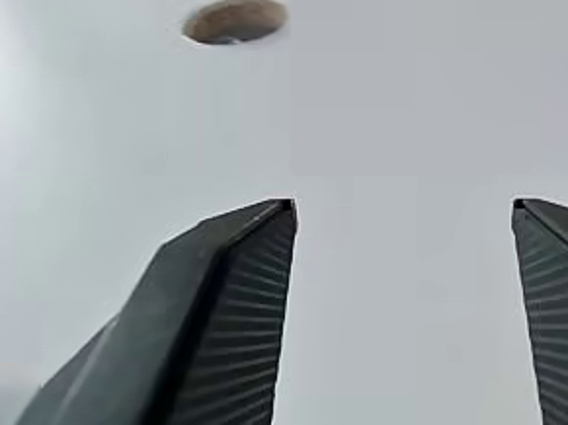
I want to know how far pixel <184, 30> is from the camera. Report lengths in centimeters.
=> 29cm
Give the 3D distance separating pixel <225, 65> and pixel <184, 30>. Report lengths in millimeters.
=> 43mm
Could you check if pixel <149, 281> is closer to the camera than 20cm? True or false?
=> true
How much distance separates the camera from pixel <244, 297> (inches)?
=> 3in
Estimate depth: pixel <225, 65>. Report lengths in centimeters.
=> 27cm
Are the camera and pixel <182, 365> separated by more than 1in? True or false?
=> true
